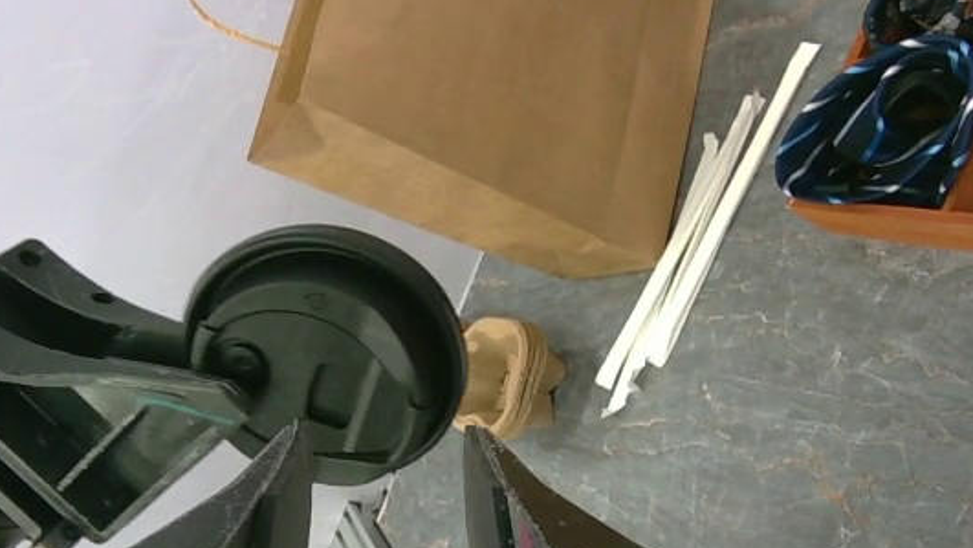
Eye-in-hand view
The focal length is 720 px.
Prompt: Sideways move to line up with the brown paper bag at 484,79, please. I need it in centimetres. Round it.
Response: right by 6

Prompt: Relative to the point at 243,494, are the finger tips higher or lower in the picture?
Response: higher

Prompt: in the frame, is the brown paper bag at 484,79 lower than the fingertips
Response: no

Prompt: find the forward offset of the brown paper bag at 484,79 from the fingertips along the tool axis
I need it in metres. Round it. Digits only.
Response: 0.36

